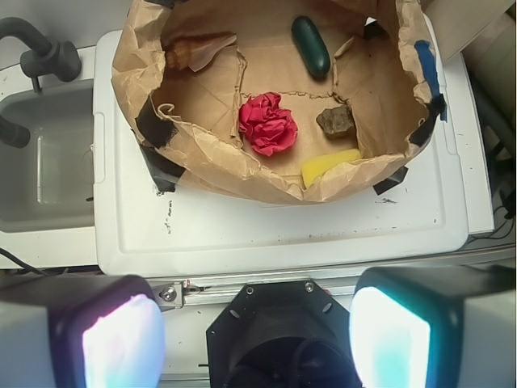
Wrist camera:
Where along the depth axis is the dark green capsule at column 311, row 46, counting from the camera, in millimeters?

Roughly 286 millimeters from the viewpoint.

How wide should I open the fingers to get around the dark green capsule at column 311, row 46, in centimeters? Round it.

Approximately 3 centimeters.

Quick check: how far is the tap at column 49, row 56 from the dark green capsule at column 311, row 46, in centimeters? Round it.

It's about 30 centimeters.

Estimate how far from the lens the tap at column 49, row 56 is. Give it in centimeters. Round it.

Somewhere near 29 centimeters.

